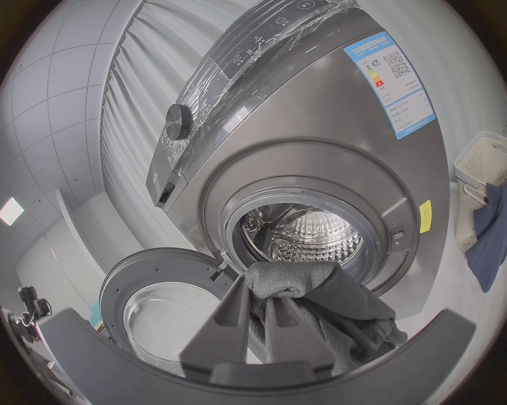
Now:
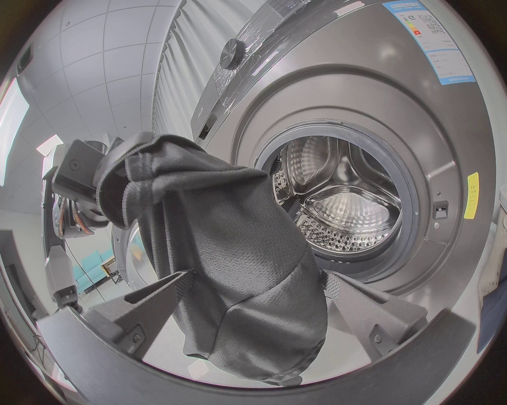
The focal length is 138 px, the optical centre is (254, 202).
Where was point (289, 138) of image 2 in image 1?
[254, 206]
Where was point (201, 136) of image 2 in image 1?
[161, 200]
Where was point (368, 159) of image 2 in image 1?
hidden
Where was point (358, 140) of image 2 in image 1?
[319, 203]
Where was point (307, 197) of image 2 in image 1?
[276, 224]
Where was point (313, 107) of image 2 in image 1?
[271, 176]
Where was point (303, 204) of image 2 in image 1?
[275, 231]
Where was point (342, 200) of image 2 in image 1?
[308, 219]
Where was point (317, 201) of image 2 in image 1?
[286, 225]
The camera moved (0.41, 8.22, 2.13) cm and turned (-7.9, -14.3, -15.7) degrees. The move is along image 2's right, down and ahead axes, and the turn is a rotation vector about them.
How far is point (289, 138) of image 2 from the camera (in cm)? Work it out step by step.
In image 1: (254, 206)
Lens distortion: too large to triangulate
Depth ≈ 19.8 cm
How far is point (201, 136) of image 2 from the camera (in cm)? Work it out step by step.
In image 1: (161, 200)
Lens distortion: too large to triangulate
Depth ≈ 36.9 cm
